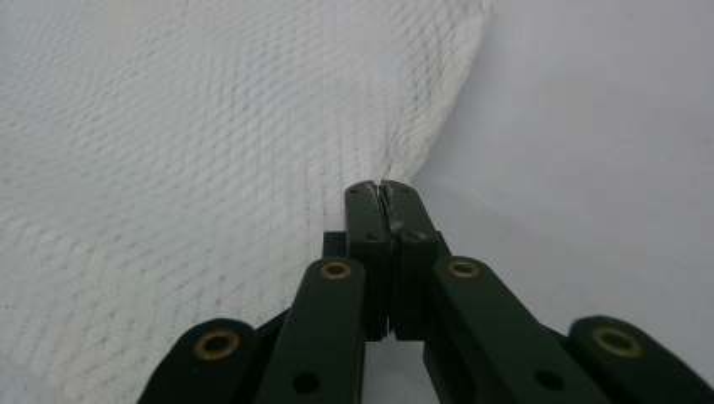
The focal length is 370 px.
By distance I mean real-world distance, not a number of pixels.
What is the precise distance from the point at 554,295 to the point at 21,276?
0.169m

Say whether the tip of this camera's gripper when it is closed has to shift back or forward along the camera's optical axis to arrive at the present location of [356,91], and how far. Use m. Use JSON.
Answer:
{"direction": "forward", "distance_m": 0.036}

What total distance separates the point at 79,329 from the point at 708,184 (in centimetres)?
19.7

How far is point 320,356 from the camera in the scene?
50 millimetres

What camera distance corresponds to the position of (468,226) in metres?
0.122

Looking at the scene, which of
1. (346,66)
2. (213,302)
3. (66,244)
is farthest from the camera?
(346,66)

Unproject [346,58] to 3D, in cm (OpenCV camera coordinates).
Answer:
(-0.5, -6.3, 16.1)

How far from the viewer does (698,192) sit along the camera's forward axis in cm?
11.6

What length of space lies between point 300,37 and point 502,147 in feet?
0.340

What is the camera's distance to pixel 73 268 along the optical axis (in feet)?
0.389

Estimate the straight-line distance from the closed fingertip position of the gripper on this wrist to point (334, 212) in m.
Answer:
0.016

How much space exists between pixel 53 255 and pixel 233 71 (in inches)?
3.94

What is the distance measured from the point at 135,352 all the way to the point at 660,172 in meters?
0.171

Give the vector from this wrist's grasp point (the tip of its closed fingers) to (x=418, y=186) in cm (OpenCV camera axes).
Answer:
(1.2, -1.2, 1.1)

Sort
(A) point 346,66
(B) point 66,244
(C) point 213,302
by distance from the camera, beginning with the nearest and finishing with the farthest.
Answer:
(C) point 213,302 → (B) point 66,244 → (A) point 346,66

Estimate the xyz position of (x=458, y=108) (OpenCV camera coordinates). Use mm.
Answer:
(39, -36, 140)

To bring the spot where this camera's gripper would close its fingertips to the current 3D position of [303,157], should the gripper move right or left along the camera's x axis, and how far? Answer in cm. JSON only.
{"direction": "left", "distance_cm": 2.8}

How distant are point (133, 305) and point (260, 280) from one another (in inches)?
1.51

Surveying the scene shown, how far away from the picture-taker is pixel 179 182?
0.448 ft

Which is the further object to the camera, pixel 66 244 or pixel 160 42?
pixel 160 42

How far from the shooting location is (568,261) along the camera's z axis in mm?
112

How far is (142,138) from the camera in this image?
0.157 m

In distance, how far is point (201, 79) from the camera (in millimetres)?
167

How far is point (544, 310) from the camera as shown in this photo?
107mm

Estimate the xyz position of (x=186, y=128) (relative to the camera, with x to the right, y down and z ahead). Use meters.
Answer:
(-0.072, -0.031, 0.155)

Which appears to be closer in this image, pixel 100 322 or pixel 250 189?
pixel 100 322
